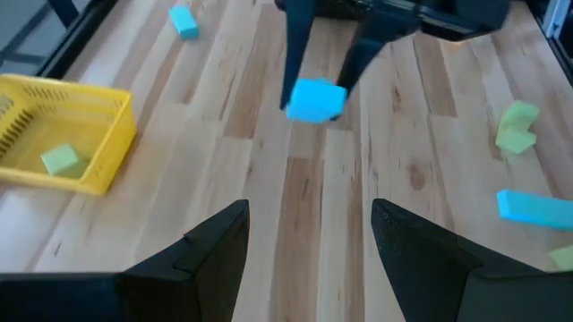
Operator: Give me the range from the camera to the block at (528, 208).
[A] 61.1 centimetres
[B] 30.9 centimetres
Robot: B
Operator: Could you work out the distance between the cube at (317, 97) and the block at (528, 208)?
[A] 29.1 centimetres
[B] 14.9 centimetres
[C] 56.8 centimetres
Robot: A
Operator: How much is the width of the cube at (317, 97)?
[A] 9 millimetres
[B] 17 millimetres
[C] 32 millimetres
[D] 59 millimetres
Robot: C
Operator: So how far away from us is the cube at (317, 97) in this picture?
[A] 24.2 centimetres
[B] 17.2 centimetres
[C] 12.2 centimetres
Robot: B
